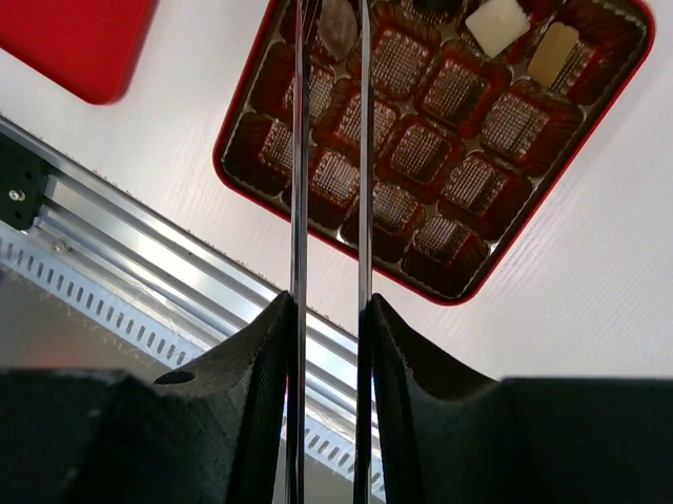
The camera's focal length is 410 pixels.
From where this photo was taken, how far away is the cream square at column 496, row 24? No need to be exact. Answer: ~23 centimetres.
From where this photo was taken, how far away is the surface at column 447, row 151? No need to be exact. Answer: ~27 centimetres.
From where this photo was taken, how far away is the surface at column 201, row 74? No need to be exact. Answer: ~29 centimetres.
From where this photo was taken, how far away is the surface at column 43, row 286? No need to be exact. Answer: ~38 centimetres.
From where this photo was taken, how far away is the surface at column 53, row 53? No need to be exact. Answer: ~31 centimetres.
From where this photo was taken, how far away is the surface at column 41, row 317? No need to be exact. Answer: ~40 centimetres.
